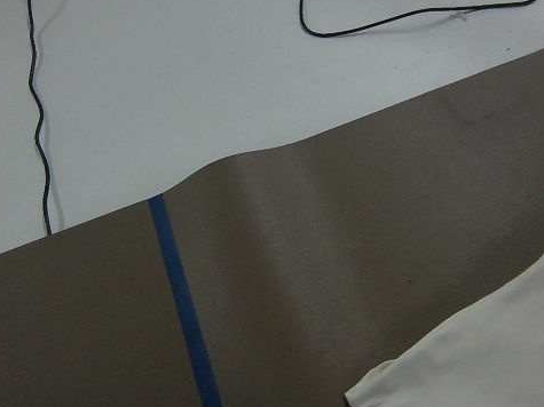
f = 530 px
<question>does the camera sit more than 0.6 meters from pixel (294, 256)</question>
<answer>nope</answer>
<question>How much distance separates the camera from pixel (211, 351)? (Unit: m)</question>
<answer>Roughly 0.285 meters from the viewpoint.</answer>
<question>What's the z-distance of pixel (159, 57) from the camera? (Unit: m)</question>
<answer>0.561 meters.</answer>
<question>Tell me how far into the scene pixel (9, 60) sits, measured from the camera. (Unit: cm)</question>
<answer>I'd say 59.7 centimeters.</answer>
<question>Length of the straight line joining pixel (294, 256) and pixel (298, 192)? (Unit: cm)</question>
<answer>My estimate is 4.3 centimeters.</answer>
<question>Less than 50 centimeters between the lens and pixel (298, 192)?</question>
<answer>yep</answer>
